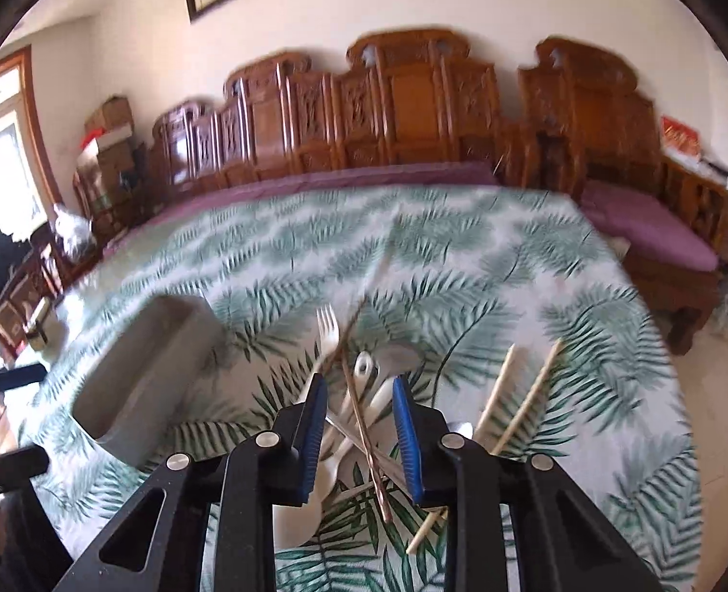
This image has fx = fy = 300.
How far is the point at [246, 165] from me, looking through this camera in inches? Roughly 53.6 inches
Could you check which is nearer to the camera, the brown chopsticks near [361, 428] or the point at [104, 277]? The brown chopsticks near [361, 428]
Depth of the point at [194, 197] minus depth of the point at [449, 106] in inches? Roughly 21.8 inches
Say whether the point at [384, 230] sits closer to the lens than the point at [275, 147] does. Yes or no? Yes
